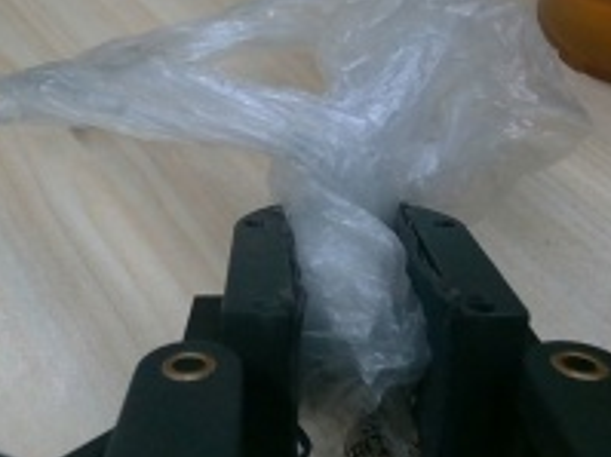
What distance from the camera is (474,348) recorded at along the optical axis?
0.249 ft

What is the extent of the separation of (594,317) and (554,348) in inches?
2.66

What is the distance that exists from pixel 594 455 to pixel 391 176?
0.065 metres

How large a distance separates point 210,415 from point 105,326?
0.291 ft

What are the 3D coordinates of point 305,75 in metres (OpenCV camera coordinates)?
(0.000, -0.040, 0.175)

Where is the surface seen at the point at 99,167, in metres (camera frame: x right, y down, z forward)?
(-0.051, -0.015, 0.164)

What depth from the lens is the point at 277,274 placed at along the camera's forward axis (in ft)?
0.277

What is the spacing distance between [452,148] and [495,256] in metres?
0.030

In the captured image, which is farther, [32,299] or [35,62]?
[35,62]

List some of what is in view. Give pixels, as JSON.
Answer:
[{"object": "crumpled clear plastic bag", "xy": [357, 108]}]

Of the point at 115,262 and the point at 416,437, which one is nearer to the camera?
the point at 416,437

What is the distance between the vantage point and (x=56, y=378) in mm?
141

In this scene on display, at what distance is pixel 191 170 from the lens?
16.2 centimetres

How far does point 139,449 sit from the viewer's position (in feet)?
0.194

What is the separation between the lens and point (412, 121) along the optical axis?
0.398 ft

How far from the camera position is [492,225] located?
0.142m

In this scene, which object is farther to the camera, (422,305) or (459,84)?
(459,84)

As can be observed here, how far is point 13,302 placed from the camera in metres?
0.150
